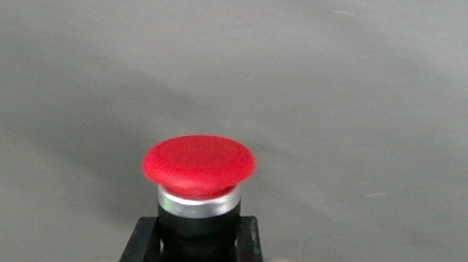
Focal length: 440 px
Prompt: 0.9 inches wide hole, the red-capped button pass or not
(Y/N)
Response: N

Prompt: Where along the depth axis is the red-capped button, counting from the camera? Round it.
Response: Depth: 5 inches.

